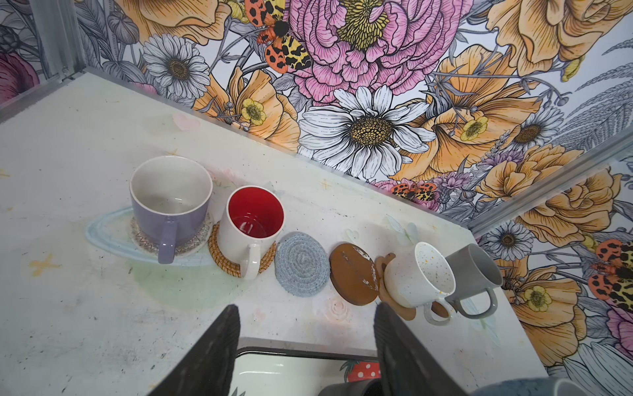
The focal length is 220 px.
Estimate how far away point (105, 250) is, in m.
0.28
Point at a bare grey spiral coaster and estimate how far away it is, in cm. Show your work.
Pixel: (302, 264)
Edge pixels: (301, 232), (301, 296)
Size in the image = 296 - 232 = 64 px
Physical size ≈ 10.7 cm
Distance from the camera = focal length * physical size / size in the image = 220 * 10.7 / 64 = 36.8 cm
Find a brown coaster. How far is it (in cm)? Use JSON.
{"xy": [352, 271], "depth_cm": 42.2}
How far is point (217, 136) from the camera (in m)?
0.49
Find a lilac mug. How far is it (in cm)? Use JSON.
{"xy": [170, 182], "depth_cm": 31.5}
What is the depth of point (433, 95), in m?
0.50
